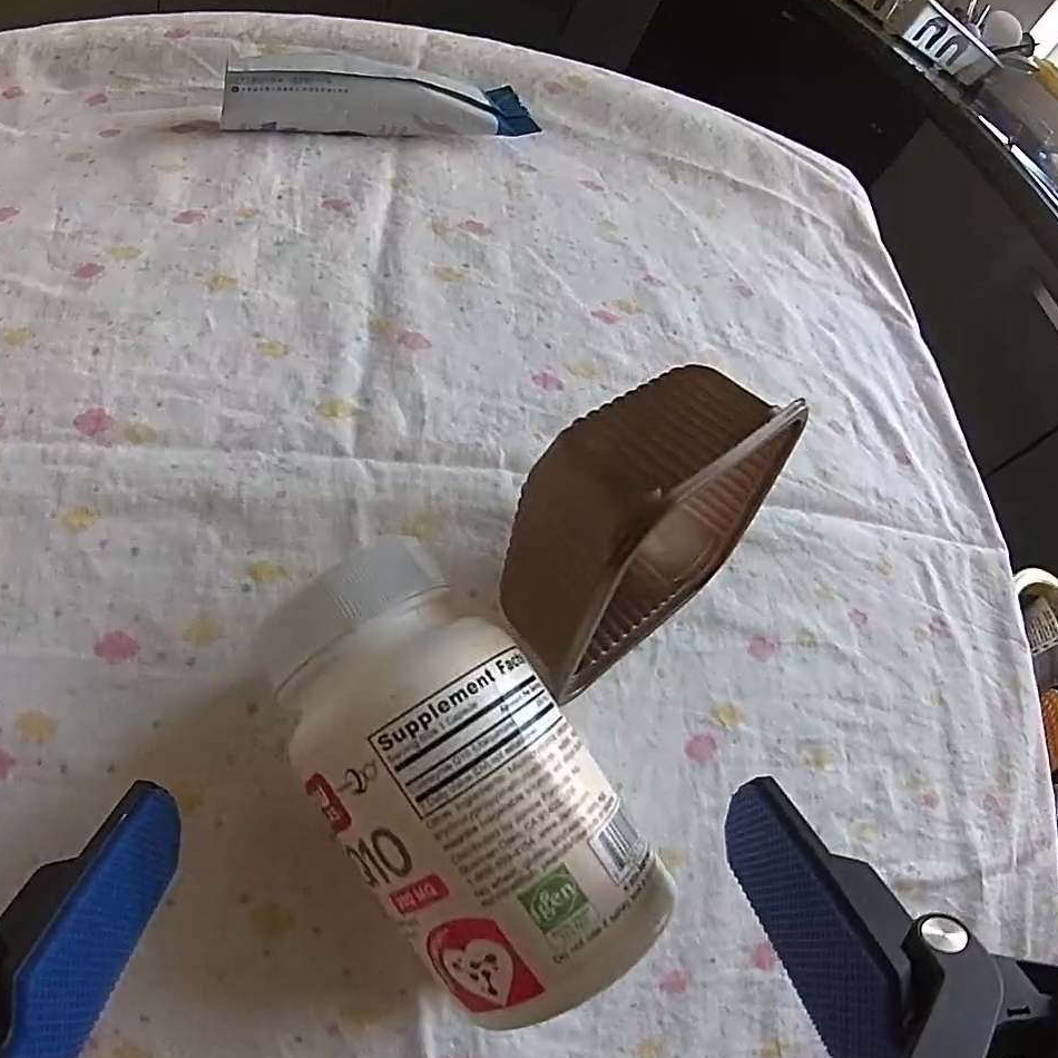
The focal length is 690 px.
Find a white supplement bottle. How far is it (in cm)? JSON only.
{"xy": [478, 816], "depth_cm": 9.9}
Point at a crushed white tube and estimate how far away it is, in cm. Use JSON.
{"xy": [335, 92], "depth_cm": 19.8}
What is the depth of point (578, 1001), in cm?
9.4
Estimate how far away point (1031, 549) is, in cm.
56.7
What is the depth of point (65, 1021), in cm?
6.5
